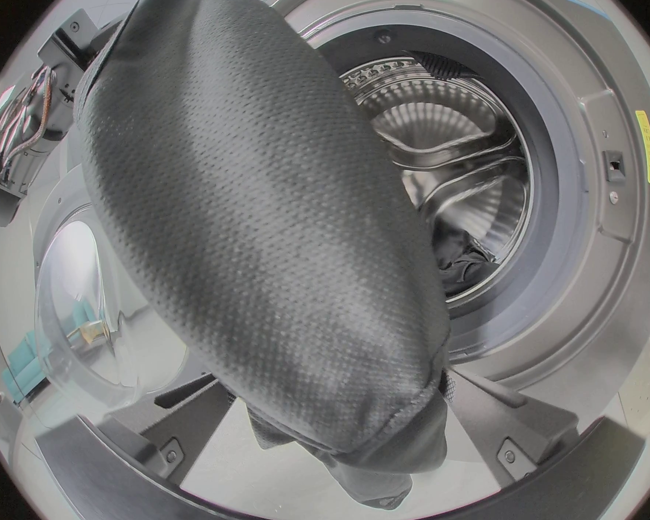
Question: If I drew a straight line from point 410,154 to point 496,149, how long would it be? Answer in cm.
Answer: 17.5 centimeters

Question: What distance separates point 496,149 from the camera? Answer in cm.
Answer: 25.1 centimeters

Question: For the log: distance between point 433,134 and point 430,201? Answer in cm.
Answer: 14.0 centimeters

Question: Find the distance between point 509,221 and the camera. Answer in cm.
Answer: 28.4 centimeters

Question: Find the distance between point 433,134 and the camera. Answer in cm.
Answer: 30.7 centimeters

